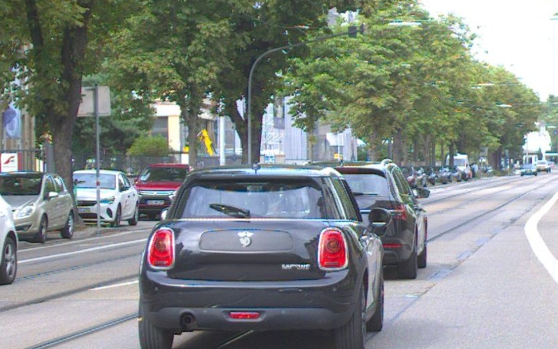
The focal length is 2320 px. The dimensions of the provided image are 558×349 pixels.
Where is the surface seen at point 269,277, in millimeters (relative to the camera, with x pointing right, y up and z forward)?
(-66, -724, 16520)

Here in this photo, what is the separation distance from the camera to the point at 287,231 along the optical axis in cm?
1658

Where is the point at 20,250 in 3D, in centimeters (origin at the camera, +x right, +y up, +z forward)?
(-316, -93, 2855)

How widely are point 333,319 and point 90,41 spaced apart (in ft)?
128

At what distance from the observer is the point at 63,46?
5476 centimetres

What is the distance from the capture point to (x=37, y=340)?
62.7 ft

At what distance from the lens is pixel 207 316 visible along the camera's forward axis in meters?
16.5

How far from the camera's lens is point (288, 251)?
16616 millimetres

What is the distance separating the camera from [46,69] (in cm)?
5511

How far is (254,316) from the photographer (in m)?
16.5

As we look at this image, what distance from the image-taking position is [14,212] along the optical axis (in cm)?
2851

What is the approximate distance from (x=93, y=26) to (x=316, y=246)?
3876 cm

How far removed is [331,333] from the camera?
658 inches

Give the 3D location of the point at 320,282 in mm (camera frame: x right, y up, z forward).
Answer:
(293, -762, 16560)
